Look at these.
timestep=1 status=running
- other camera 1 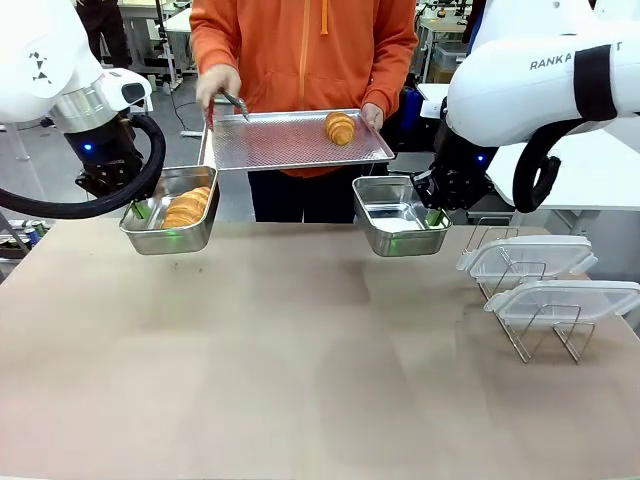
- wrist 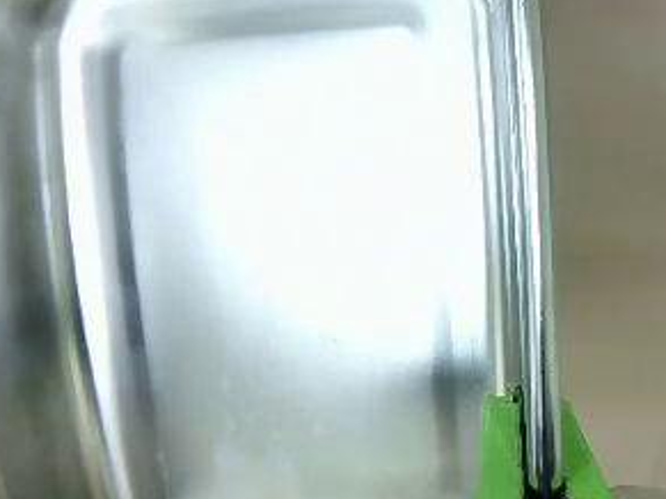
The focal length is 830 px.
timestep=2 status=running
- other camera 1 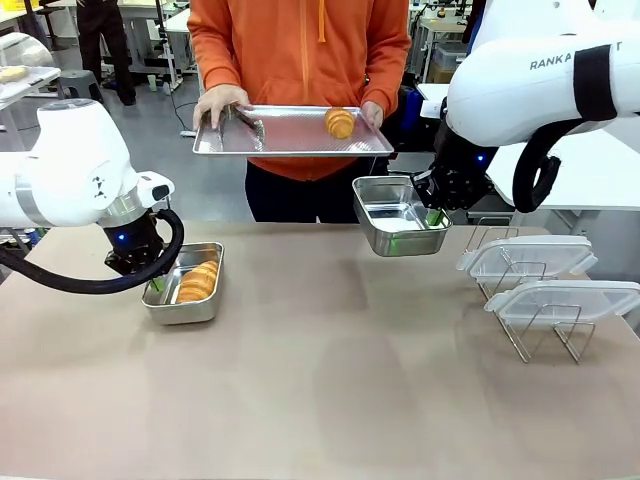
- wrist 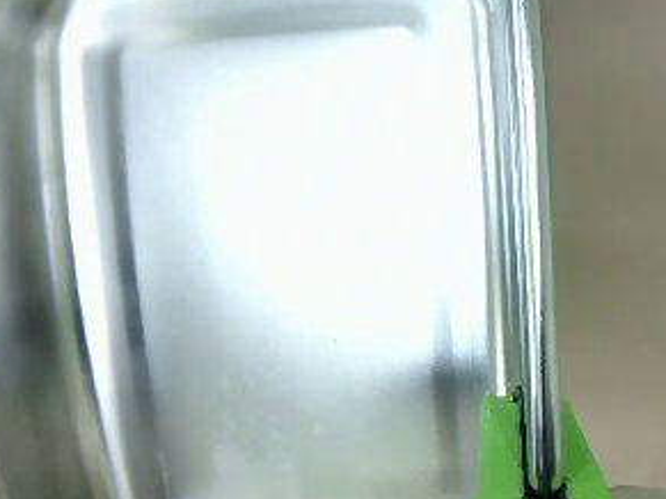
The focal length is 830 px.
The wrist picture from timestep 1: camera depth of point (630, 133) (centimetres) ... 29.9
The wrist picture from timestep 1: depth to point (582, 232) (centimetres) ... 31.4
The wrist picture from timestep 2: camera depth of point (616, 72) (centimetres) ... 29.6
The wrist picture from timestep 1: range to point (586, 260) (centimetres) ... 31.6
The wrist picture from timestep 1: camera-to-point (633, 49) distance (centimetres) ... 29.2
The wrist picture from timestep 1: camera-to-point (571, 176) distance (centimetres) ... 31.1
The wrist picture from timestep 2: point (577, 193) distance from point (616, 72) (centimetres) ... 4.9
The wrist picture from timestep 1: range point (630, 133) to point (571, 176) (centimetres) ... 2.9
